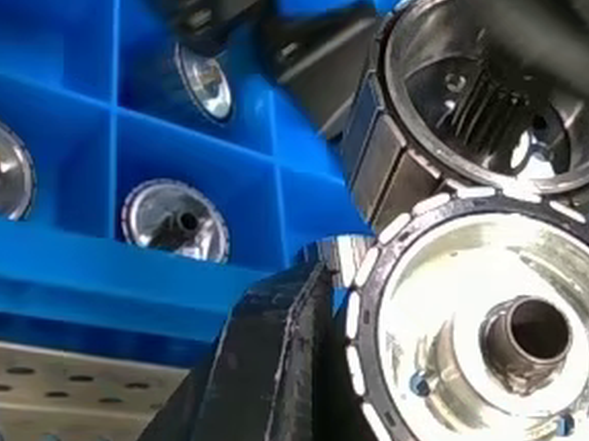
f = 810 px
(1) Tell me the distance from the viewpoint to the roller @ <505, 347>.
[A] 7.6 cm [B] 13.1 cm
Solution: A
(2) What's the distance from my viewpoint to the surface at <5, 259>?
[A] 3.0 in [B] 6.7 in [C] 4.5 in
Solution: B
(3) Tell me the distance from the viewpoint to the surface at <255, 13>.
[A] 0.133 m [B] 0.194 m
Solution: A
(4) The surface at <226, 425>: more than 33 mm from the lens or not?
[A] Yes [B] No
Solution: A
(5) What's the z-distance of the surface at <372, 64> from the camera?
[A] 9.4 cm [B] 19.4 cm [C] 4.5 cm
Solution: A
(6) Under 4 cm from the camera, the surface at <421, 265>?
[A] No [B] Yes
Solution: A
